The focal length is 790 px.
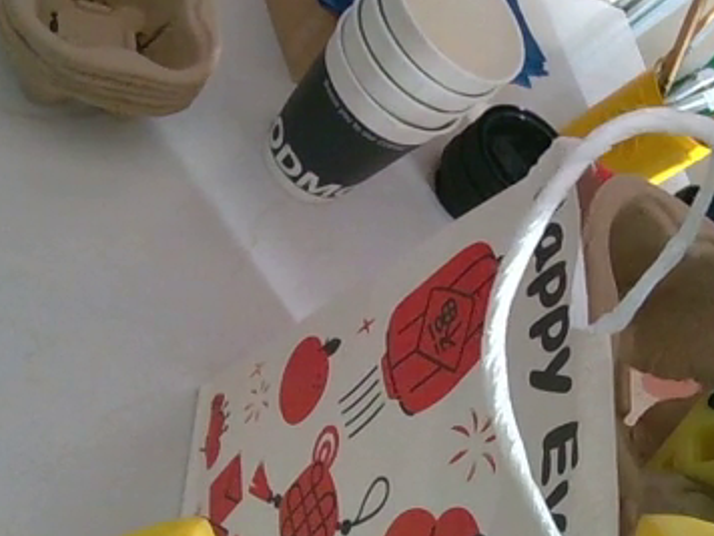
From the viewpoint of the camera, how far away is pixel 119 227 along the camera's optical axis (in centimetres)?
42.5

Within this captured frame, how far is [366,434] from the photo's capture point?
0.841 ft

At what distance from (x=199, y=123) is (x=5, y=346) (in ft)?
0.594

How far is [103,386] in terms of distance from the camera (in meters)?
0.386

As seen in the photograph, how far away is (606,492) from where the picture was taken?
16.7cm

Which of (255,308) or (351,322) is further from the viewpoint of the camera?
(255,308)

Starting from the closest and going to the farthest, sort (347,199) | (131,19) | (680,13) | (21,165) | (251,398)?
(251,398) → (21,165) → (131,19) → (347,199) → (680,13)

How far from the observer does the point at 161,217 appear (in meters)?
0.442

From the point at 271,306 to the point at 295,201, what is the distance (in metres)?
0.077

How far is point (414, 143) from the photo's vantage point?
1.452ft

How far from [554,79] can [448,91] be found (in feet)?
1.324

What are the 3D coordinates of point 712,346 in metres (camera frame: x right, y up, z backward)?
(0.119, -0.026, -0.257)

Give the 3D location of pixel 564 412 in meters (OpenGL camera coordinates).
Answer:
(0.049, -0.034, -0.184)

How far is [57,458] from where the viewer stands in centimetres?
36.0

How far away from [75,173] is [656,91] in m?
0.437

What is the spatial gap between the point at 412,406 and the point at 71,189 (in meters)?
0.256

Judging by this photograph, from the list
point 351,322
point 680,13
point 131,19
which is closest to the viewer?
point 351,322

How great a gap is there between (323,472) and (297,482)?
0.057 ft

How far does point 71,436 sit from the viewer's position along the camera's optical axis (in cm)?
36.8

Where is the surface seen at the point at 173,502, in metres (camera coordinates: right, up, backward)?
(-0.087, -0.112, -0.382)

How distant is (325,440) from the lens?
0.913ft

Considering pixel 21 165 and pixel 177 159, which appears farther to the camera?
pixel 177 159

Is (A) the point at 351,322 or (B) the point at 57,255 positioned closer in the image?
(A) the point at 351,322
